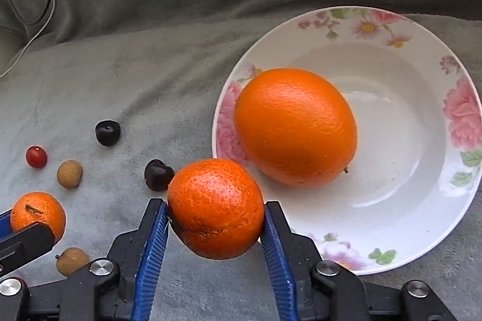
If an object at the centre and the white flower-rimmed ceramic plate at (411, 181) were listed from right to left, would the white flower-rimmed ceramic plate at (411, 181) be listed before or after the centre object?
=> before
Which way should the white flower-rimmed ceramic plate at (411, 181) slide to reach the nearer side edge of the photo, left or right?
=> right
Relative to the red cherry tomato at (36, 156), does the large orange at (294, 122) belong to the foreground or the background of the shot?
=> the foreground
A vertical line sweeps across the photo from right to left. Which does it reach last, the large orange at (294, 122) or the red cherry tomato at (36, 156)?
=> the red cherry tomato
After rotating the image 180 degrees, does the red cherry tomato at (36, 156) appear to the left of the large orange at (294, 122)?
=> no
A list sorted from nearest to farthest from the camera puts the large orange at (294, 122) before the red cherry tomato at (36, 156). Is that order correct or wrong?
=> correct
